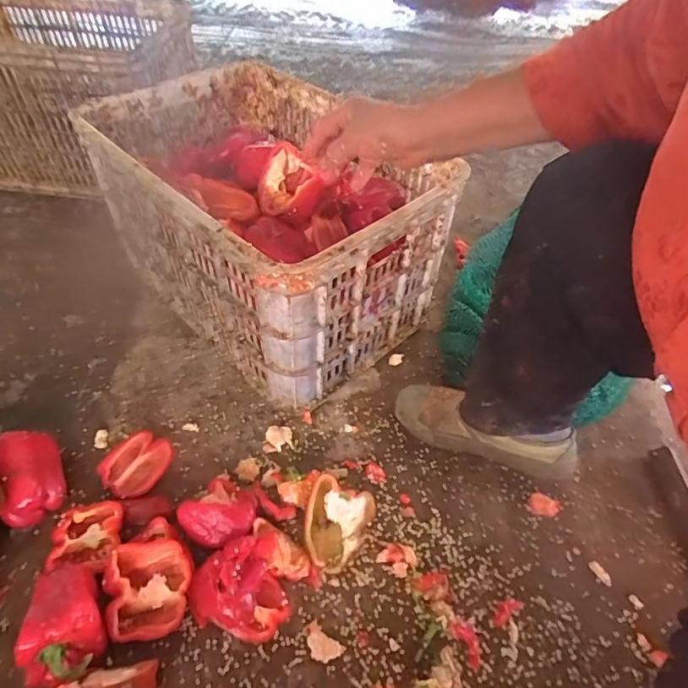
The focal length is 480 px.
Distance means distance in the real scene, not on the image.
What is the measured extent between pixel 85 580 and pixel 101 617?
44 mm

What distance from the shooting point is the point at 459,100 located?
0.431 meters

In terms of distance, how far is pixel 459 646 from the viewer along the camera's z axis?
53.8 cm

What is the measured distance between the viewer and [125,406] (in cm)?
72.4

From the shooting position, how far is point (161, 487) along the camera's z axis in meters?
0.642

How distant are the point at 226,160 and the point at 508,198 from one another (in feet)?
2.617

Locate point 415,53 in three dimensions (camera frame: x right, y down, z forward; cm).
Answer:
(28.6, -116.2, 193.9)

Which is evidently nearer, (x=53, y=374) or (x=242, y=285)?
(x=242, y=285)

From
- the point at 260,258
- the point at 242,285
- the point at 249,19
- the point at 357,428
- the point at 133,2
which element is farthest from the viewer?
the point at 249,19

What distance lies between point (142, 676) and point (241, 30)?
208.1 cm

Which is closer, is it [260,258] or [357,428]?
[260,258]

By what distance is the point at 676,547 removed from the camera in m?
0.625

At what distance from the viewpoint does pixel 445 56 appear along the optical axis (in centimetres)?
195.1

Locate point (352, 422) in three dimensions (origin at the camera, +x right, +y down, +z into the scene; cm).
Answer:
(1.2, 11.7, 72.7)

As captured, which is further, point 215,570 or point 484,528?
point 484,528

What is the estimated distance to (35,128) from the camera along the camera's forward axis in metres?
0.892

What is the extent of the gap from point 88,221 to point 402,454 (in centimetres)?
81.1

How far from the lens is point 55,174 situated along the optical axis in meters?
0.996

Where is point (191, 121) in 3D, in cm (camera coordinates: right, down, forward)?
(-27.4, -40.1, 87.2)

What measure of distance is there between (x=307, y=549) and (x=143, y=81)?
839 millimetres

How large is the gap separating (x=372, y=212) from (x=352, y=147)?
0.236 m

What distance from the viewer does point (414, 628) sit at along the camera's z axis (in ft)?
1.800

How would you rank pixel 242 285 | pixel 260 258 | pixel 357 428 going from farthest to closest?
pixel 357 428
pixel 242 285
pixel 260 258
